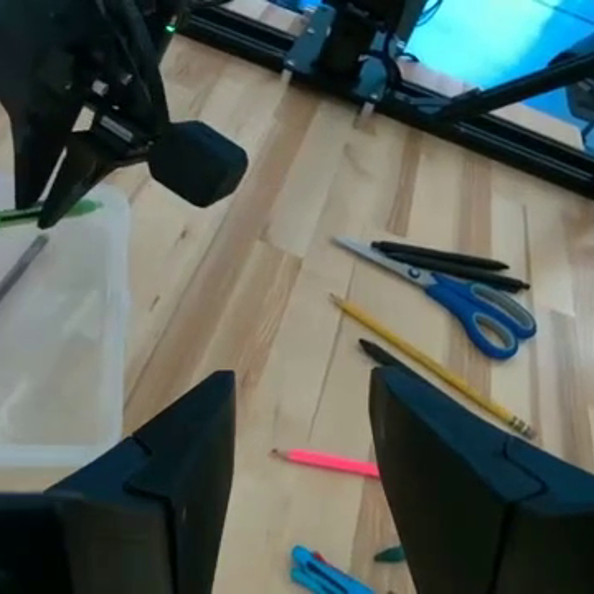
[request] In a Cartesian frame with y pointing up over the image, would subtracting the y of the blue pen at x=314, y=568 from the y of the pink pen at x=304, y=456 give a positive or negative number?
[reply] positive
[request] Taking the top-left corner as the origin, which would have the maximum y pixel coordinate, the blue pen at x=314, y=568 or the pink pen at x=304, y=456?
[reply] the blue pen
